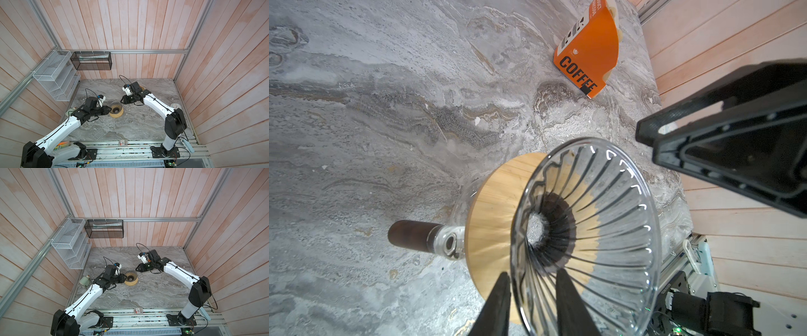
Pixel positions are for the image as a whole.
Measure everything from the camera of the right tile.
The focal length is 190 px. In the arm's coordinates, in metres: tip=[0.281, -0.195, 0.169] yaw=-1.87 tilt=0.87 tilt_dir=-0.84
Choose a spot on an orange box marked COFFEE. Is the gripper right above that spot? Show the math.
Orange box marked COFFEE: at (586, 55)
Where the gripper would land: (501, 268)
Offset right in the picture ≈ 0.174 m
Offset up in the picture ≈ 0.297 m
Picture right, in the arm's axes = (cos(yaw), sin(yaw)) = (cos(-1.87), sin(-1.87)) = (-0.295, -0.956)
Picture up, in the arm's axes = (-sin(yaw), cos(yaw)) = (0.956, -0.295)
Move = offset right · picture right + offset up · picture up = 0.174 · (-0.295, -0.956) + 0.297 · (0.956, -0.295) = (0.233, -0.254) m
New position = tip + move = (0.281, -0.195) + (0.233, -0.254) = (0.514, -0.449) m
Length of the move = √(0.233² + (-0.254)²) = 0.345 m
Lined up (within 0.02 m)? 0.345 ≥ 0.02, so no
